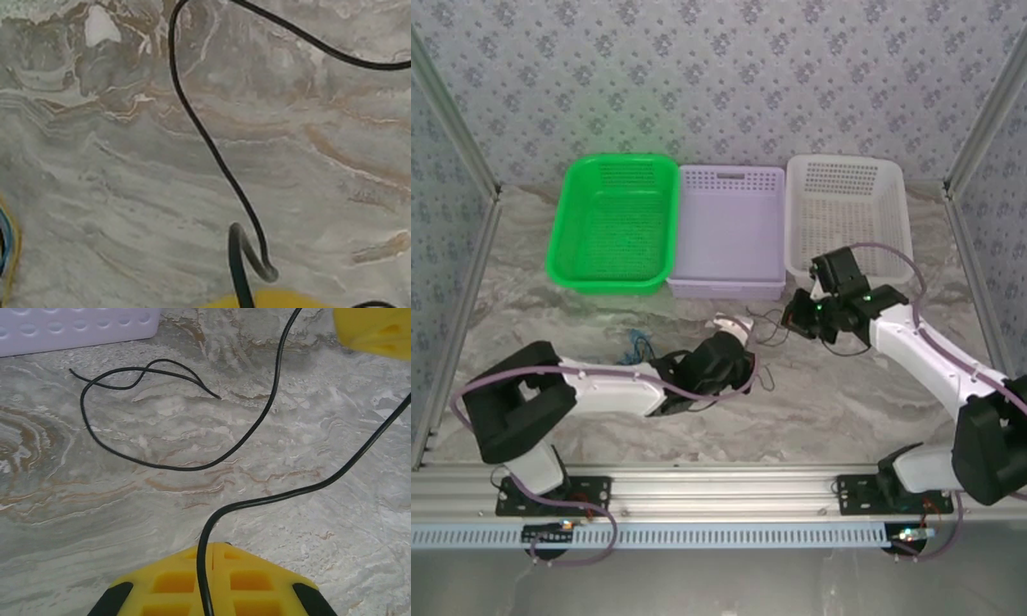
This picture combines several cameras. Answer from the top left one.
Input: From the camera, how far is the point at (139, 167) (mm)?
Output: Close to 270 millimeters.
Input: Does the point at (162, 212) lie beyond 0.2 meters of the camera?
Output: Yes.
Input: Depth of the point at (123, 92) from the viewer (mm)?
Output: Roughly 264 millimeters from the viewpoint.
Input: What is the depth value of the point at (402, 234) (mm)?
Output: The depth is 202 millimeters.
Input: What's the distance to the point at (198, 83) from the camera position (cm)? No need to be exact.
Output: About 24 centimeters from the camera.
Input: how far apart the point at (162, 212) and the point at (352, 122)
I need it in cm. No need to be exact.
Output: About 10 centimeters apart.
